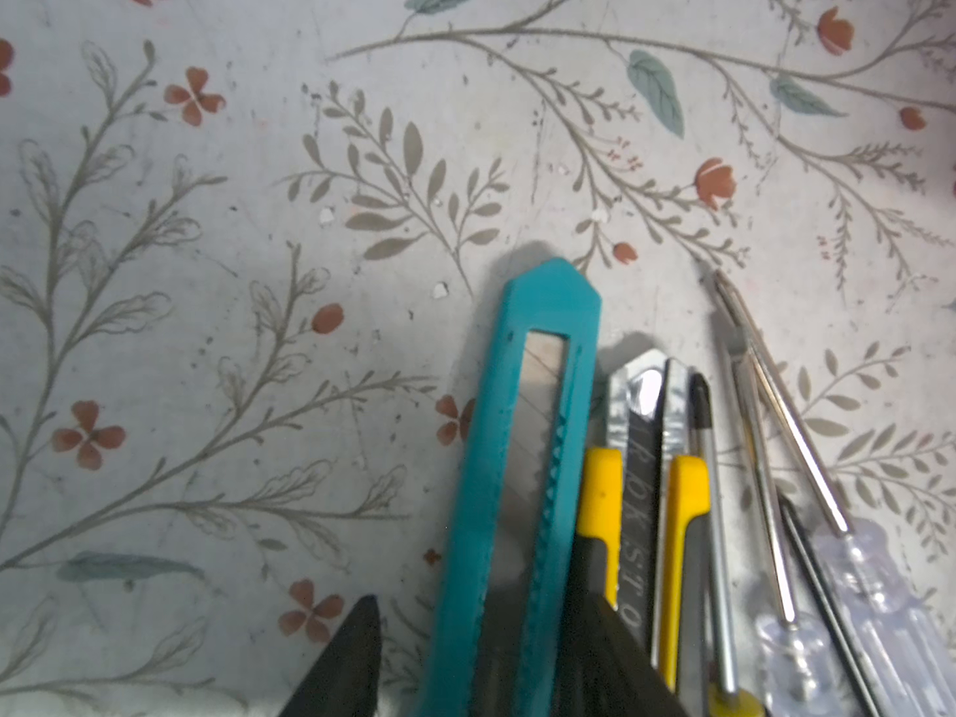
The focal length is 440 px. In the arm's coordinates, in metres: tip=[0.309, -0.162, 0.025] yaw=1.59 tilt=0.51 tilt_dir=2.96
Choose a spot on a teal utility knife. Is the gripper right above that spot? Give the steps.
Teal utility knife: at (484, 700)
Spot straight below the gripper: (472, 615)
Error right in the image ~ 0.003 m
Error up in the image ~ -0.018 m
Image right, in the arm's axes = (cos(yaw), sin(yaw)) = (cos(1.59), sin(1.59)) = (-0.019, 1.000)
Image up, in the arm's axes = (-sin(yaw), cos(yaw)) = (-1.000, -0.019)
Move = error right * image right + error up * image up = 0.003 * (-0.019, 1.000) + (-0.018) * (-1.000, -0.019) = (0.018, 0.003) m
Target = tip + move = (0.309, -0.162) + (0.018, 0.003) = (0.327, -0.159) m
Length of the move = sqrt(0.018**2 + 0.003**2) = 0.018 m
Lined up (within 0.02 m)? 0.018 < 0.02, so yes
